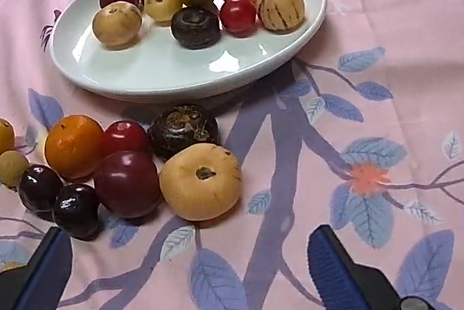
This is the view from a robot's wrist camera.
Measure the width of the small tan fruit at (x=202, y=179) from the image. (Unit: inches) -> 1.8 in
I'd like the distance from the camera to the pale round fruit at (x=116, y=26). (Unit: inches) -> 12.8 in
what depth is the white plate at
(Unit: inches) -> 12.3 in
